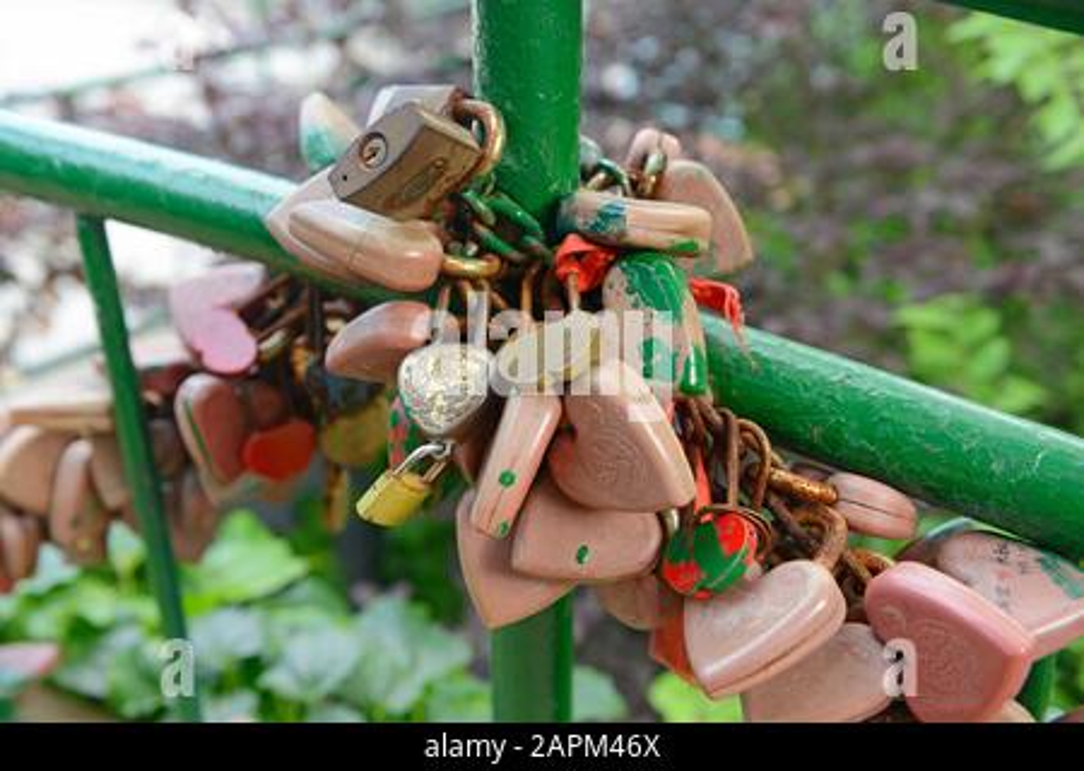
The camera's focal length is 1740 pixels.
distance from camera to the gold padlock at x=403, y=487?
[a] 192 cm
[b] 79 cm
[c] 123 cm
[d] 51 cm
[d] 51 cm
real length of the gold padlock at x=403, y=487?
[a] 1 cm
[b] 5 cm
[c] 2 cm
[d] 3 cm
[d] 3 cm
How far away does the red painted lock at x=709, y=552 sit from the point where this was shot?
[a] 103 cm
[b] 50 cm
[b] 50 cm
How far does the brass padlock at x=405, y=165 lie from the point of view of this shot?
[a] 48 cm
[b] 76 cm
[a] 48 cm
